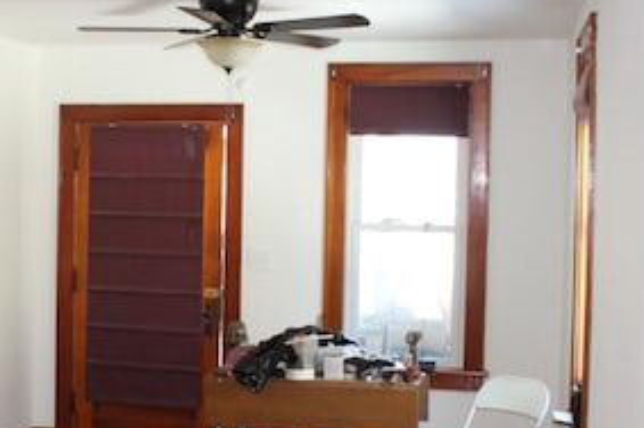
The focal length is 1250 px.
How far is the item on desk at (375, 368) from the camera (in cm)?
615.6
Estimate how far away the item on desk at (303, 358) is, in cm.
619.5
